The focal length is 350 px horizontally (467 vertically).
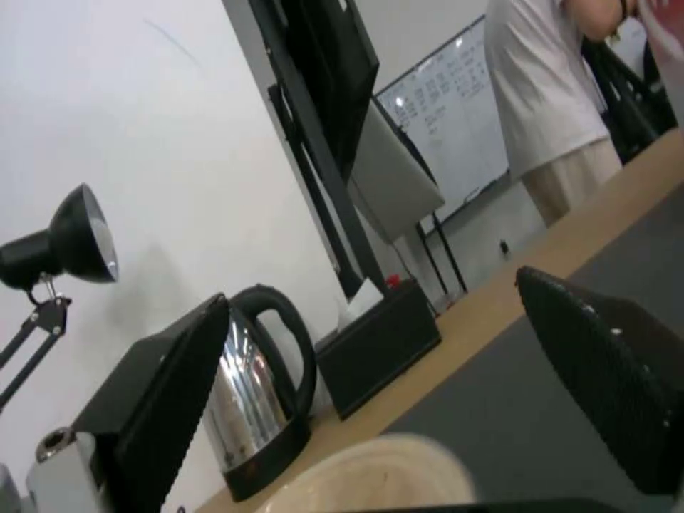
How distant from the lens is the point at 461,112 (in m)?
2.644

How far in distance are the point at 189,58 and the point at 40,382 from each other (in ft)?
1.861

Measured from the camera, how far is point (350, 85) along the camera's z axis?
2.420ft

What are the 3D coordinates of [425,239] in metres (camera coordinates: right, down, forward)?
(0.632, -0.115, 2.625)

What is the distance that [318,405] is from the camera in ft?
2.246

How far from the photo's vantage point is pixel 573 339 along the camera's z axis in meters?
0.096

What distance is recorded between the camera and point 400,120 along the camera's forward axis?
102.49 inches

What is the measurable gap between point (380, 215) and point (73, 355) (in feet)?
5.059

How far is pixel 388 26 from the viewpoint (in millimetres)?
2721

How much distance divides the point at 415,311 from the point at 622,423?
517mm

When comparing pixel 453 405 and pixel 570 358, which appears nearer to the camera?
pixel 570 358

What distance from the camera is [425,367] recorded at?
541 millimetres

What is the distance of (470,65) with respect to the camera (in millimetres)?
2660

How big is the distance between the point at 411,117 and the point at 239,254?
2.187 m

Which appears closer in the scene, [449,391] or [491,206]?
[449,391]

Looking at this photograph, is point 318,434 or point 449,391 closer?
point 449,391

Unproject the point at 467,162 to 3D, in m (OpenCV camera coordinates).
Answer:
(0.954, -0.557, 2.648)

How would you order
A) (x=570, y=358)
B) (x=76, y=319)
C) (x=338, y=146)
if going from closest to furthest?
(x=570, y=358) → (x=76, y=319) → (x=338, y=146)

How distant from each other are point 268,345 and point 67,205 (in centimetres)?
33.6

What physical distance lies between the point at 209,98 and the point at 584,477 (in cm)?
75.3

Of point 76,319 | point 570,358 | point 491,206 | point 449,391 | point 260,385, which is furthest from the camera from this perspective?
point 491,206

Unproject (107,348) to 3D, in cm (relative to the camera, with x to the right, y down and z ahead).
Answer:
(-46.7, 13.2, 68.3)

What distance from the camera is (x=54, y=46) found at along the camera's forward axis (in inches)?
27.69
